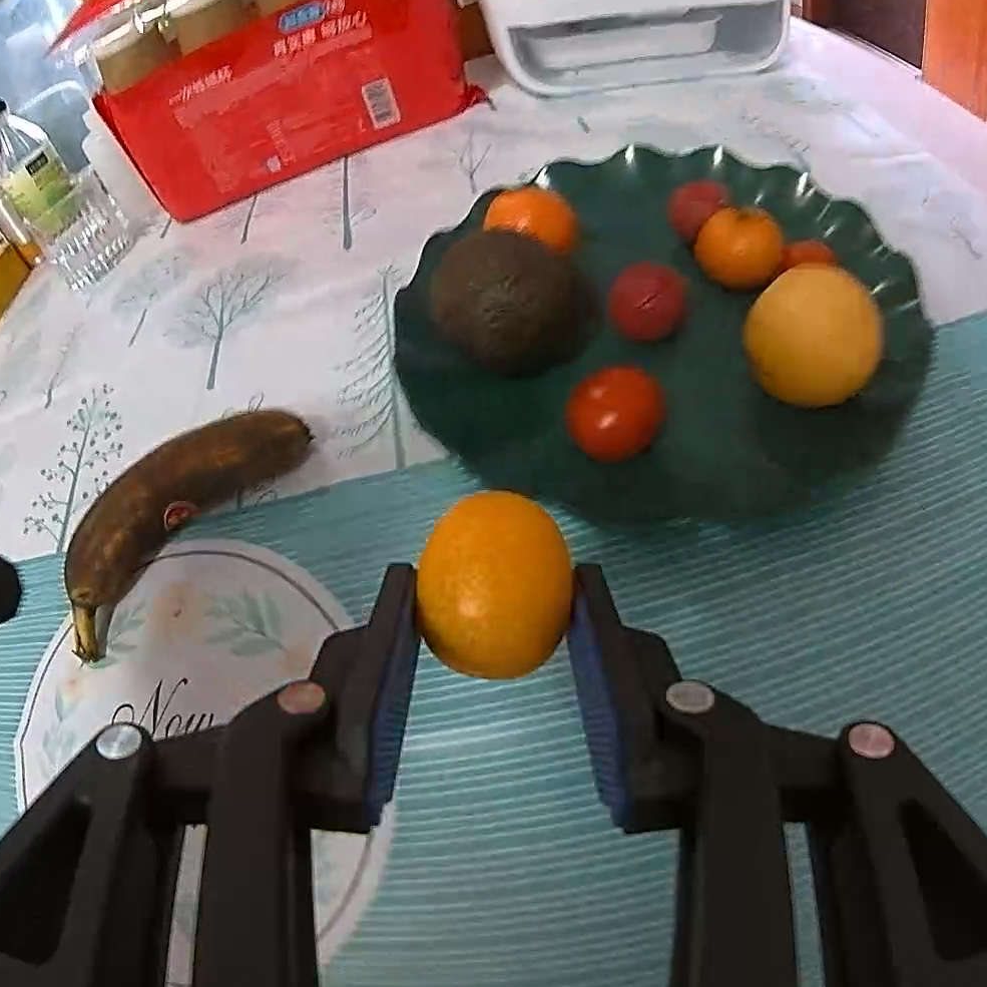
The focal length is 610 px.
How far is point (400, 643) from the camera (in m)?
0.10
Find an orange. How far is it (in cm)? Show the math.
Position in the image: (537, 212)
Opposite edges: (492, 202), (578, 228)
Span in pixels = √((578 − 492)² + (228 − 202)²) = 90 px
Real span ≈ 4.3 cm
Distance from the camera = focal length × real span / span in pixels = 610 × 4.3 / 90 = 29.1 cm
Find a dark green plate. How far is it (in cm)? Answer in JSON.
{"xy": [731, 452], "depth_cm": 21.4}
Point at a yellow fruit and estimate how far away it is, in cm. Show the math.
Position in the image: (492, 565)
Opposite edges: (495, 491), (495, 678)
Span in pixels = 678 − 491 = 187 px
Real span ≈ 3.5 cm
Distance from the camera = focal length × real span / span in pixels = 610 × 3.5 / 187 = 11.4 cm
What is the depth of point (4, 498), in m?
0.31
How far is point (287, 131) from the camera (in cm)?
43.0
